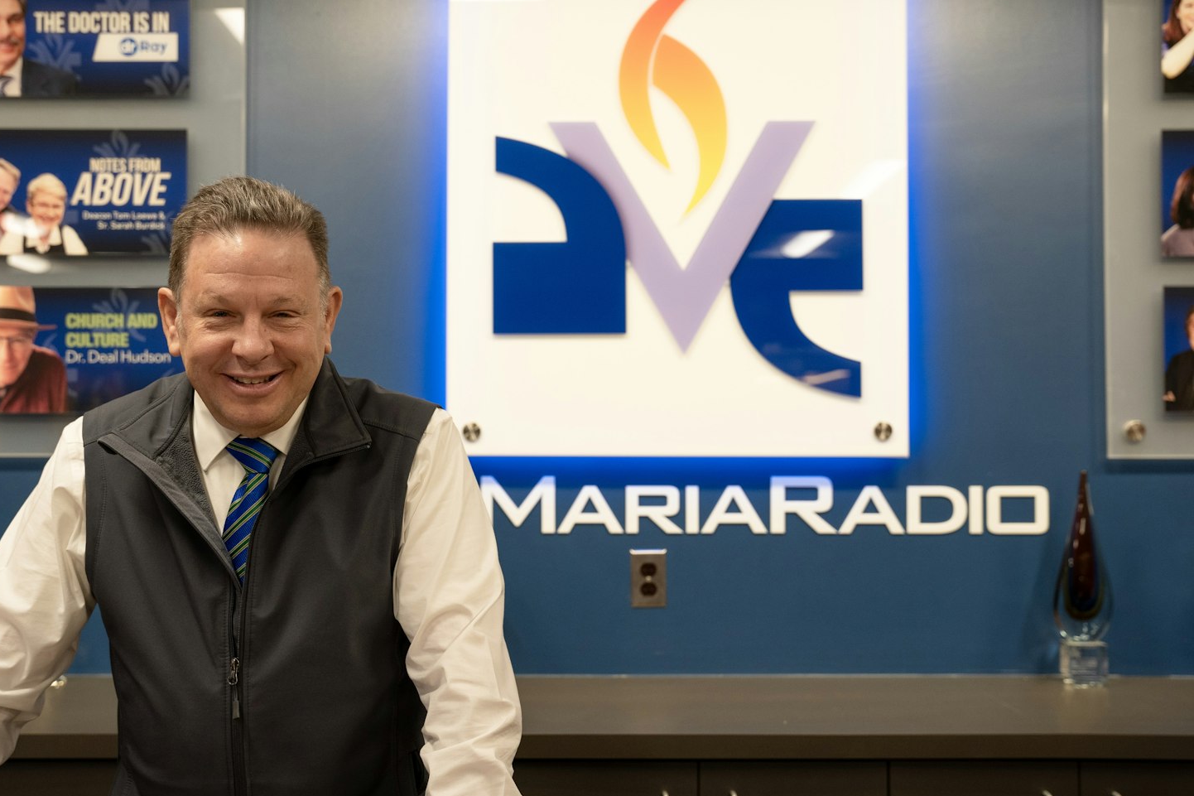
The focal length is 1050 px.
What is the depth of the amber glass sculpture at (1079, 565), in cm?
241.0
